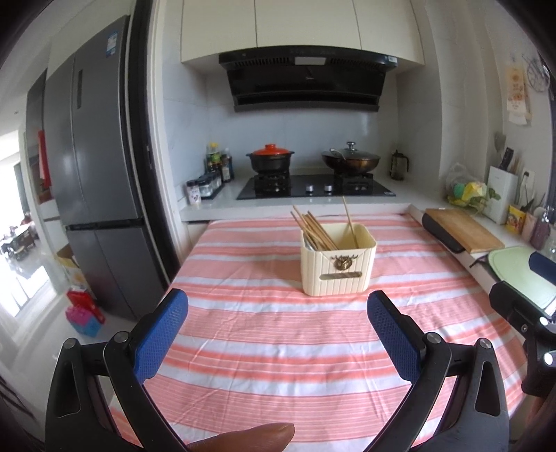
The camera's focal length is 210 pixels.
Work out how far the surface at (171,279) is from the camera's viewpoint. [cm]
98.1
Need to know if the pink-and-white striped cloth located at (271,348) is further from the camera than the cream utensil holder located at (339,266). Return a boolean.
false
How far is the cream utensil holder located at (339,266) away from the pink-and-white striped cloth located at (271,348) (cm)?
21.4
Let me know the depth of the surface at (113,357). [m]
0.051
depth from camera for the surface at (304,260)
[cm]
45.1
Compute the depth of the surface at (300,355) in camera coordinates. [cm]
33.8
